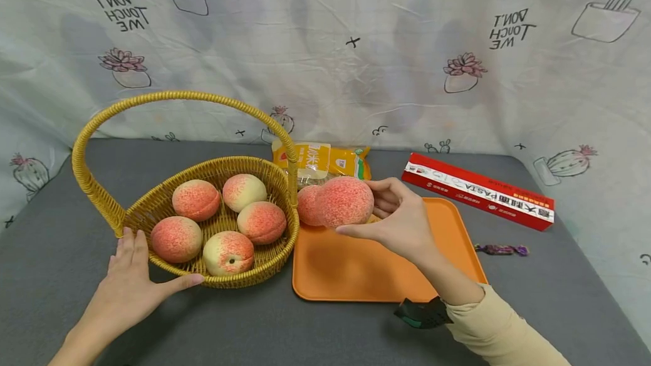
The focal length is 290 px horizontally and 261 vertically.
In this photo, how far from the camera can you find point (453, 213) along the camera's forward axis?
568mm

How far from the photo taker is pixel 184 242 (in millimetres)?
408

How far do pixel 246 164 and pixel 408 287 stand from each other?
358mm

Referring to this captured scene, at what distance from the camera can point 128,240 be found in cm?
37.6

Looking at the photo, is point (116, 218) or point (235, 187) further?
point (235, 187)

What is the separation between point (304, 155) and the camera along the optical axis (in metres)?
0.591

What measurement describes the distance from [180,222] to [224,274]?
0.110 metres

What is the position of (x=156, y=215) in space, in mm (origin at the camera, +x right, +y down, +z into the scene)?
(-280, 60, 468)

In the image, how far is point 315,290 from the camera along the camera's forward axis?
17.32 inches

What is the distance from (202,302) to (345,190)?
0.950 feet

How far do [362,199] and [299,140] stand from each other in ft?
1.146

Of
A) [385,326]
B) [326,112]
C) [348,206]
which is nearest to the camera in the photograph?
[348,206]

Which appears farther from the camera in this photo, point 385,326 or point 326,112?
point 326,112

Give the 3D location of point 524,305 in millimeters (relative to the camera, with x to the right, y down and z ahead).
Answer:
(310, 211, 464)

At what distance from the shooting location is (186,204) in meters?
0.448

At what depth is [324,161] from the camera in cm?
59.3

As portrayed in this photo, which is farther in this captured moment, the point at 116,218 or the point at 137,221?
the point at 137,221

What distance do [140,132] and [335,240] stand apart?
1.708 ft

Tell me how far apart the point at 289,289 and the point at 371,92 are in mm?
424

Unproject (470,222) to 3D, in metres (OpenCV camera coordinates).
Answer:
(0.268, 0.082, 0.552)

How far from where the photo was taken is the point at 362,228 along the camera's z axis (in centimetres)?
32.6

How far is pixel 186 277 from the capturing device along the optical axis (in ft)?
1.138

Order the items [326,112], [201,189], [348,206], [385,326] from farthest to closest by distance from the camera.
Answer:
[326,112]
[201,189]
[385,326]
[348,206]
